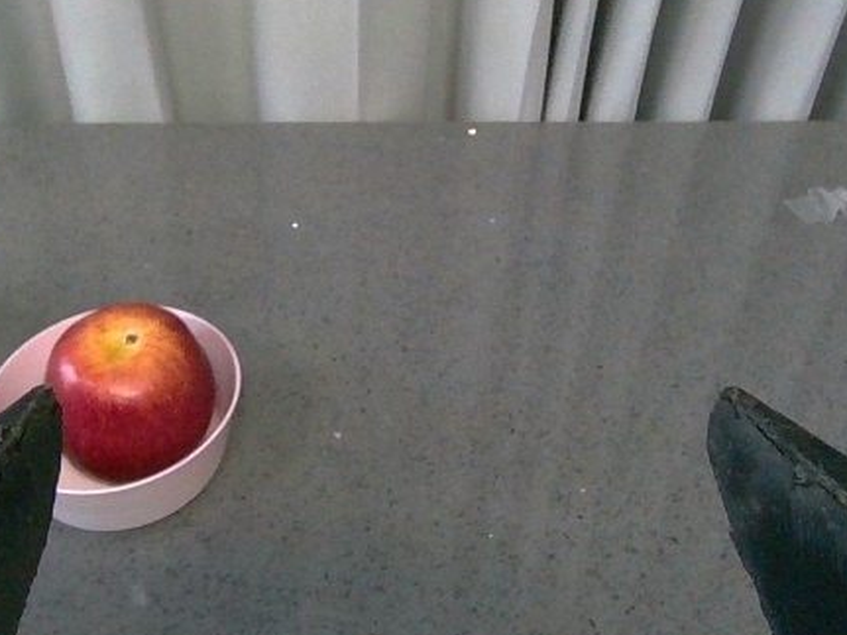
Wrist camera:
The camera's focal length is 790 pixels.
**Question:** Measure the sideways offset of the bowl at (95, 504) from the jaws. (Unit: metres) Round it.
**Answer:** It comes to 0.11 metres to the left.

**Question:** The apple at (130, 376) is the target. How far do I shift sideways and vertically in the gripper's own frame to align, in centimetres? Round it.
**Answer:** Go 9 centimetres to the left and 15 centimetres down.

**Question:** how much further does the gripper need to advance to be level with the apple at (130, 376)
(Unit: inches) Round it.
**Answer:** Approx. 7 inches.

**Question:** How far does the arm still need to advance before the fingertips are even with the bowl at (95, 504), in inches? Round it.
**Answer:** I'd say 6 inches.

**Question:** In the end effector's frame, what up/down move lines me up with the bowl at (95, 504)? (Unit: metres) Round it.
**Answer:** The up/down move of the end effector in its own frame that lines it up with the bowl at (95, 504) is 0.20 metres down.

